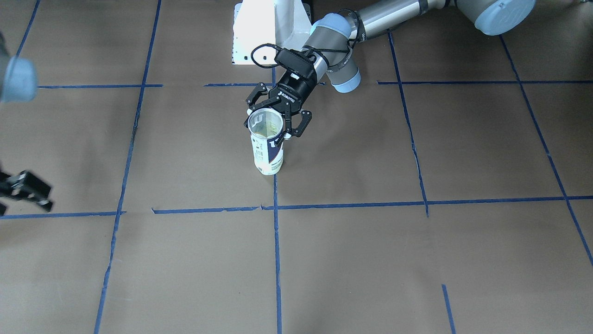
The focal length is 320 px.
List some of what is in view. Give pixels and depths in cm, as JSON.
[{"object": "clear tennis ball can", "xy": [265, 125], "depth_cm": 76.0}]
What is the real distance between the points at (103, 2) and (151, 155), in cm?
64.0
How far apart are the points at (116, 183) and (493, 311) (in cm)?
98.8
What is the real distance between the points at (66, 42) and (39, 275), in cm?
72.5
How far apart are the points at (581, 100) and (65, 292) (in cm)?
155.2
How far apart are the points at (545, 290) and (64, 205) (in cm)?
121.4
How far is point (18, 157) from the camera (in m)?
0.852
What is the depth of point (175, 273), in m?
0.759
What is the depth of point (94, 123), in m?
0.914
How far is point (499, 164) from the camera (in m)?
0.920
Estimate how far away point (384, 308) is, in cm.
74.9
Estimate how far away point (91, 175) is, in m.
0.846
